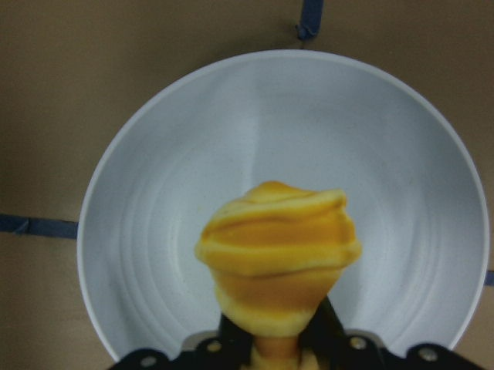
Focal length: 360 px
How much lateral travel brings the tool tip in line with the plate at column 307, row 119 in m? -> right 0.018
Which way in the onboard image, up or down, gets the tool pointing at the plate at column 307, row 119? -> up
